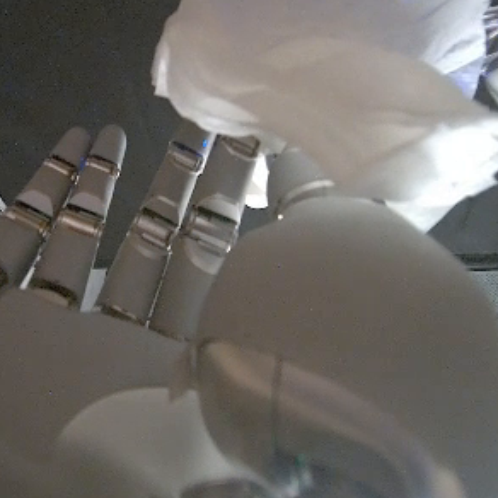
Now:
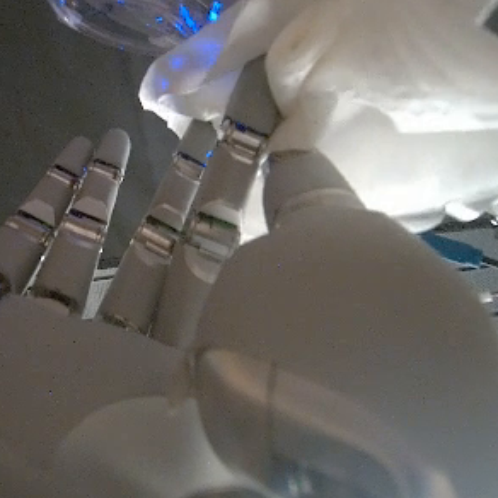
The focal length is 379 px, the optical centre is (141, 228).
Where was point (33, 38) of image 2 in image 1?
[165, 27]
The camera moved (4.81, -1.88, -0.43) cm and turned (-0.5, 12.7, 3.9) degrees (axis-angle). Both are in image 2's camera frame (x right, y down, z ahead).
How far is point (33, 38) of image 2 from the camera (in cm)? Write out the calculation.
Match in image 1: (165, 27)
Lens distortion: small, but non-square pixels can throw off triangulation
Depth ≈ 52.8 cm
